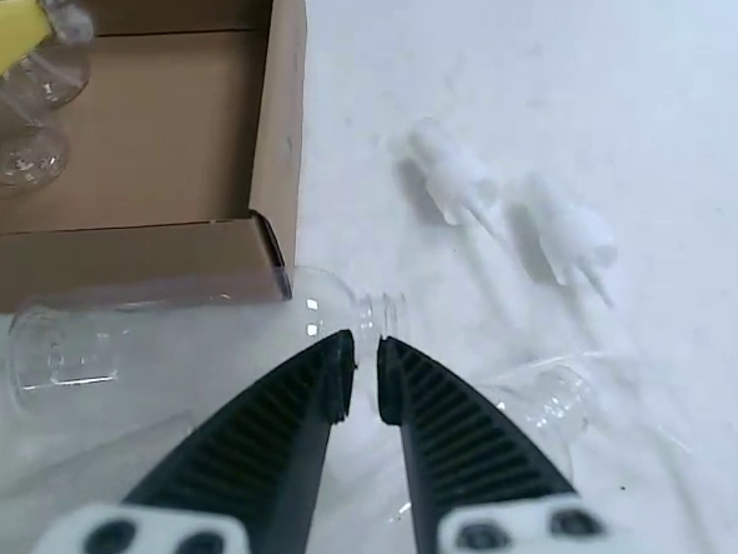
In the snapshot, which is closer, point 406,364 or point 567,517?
point 567,517

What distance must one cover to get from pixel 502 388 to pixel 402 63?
173 millimetres

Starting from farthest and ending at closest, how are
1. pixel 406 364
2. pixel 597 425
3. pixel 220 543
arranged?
pixel 597 425 > pixel 406 364 > pixel 220 543

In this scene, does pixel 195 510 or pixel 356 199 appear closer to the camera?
pixel 195 510

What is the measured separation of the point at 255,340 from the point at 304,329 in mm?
18

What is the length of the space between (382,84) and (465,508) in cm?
23.2

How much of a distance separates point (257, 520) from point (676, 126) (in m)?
0.26

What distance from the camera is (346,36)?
293mm

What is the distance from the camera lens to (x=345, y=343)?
131 millimetres

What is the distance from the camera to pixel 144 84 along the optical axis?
0.896 feet

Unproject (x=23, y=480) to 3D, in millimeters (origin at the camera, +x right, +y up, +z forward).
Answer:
(-109, -64, 182)

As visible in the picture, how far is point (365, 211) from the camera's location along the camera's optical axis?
0.23 m

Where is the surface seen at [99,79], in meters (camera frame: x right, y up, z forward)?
(-0.129, 0.095, 0.275)

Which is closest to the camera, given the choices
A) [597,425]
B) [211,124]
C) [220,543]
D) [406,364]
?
[220,543]

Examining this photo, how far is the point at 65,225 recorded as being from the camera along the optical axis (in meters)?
0.23

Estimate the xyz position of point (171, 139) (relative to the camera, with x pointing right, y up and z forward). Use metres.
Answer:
(-0.088, 0.061, 0.255)

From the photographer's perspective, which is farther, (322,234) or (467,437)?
(322,234)

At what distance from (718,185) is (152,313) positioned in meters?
0.24

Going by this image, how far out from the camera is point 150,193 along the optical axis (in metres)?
0.24

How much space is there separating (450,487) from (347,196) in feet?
0.55

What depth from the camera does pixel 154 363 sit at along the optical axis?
20.3 cm

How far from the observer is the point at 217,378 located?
0.657 ft

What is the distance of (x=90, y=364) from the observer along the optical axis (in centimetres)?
20.1
